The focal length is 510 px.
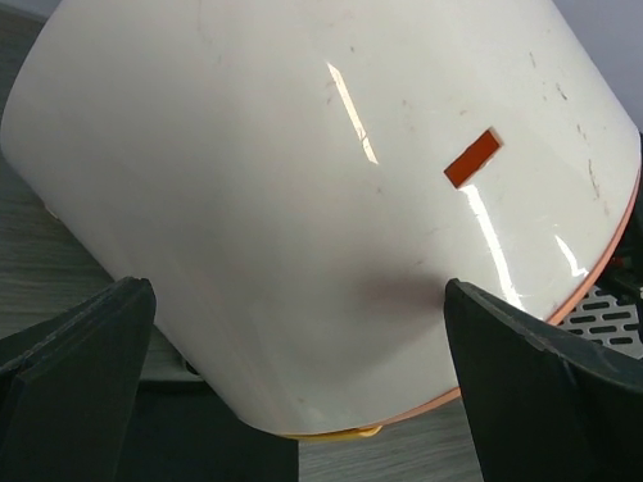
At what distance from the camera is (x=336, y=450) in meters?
0.382

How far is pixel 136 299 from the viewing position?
0.434ft

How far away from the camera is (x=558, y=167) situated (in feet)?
0.526

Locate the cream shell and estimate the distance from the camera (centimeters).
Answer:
(320, 159), 14.6 centimeters

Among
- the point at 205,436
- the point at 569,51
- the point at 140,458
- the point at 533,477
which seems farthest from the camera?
the point at 205,436

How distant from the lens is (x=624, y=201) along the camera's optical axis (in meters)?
0.170

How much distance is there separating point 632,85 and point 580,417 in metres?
0.566

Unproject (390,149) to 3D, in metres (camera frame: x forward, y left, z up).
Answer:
(0.147, -0.020, 0.027)

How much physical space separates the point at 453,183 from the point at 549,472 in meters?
0.086

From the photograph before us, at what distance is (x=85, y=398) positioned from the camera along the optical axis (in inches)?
4.04

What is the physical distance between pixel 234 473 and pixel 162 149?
241mm

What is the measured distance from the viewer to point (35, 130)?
0.155m

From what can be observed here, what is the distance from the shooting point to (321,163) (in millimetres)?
146

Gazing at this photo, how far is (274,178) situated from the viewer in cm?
14.7

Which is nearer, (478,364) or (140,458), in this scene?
(478,364)

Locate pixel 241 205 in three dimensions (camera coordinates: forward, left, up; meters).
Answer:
(0.150, 0.024, 0.011)

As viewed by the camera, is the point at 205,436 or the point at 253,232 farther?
the point at 205,436

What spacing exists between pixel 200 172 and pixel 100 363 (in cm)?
6.2
